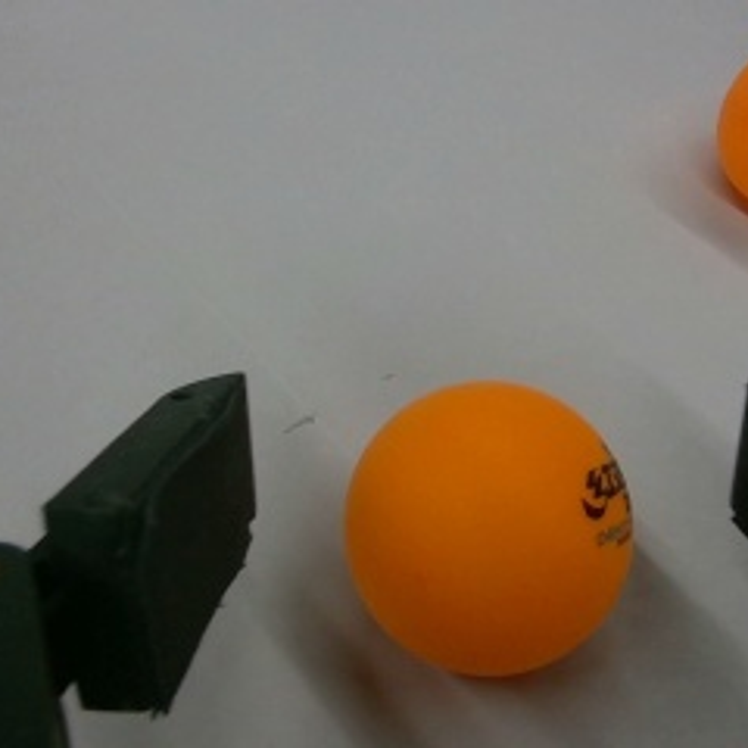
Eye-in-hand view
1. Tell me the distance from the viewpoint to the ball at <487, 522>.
About 8.1 cm
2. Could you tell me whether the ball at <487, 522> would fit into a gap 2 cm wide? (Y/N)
N
